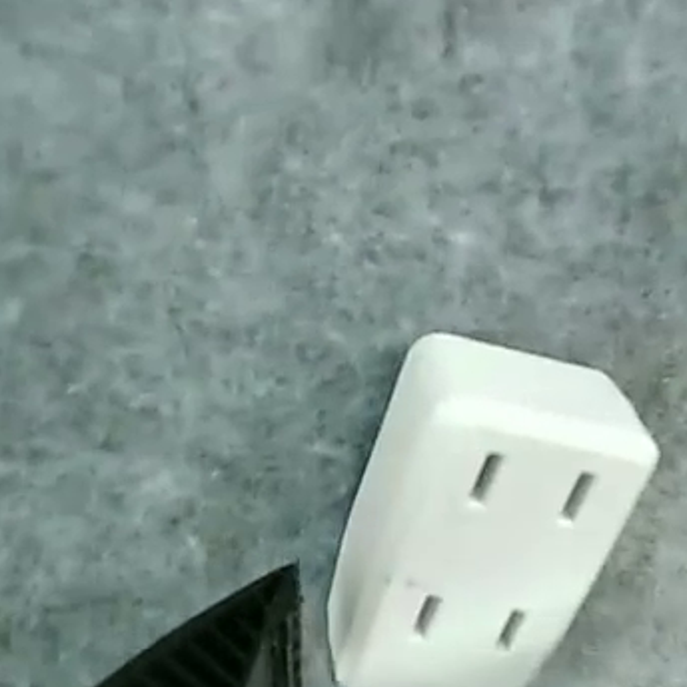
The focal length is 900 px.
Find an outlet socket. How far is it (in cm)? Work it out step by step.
Position in the image: (488, 518)
Endpoints: (356, 493), (595, 578)
Apparent span = √((595 − 356)² + (578 − 493)²) = 254 px
Actual span ≈ 3.3 cm
Distance from the camera = focal length × actual span ÷ apparent span = 900 × 3.3 ÷ 254 = 11.7 cm
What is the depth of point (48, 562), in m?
0.128
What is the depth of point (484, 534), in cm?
11.0
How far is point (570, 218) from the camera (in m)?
0.113
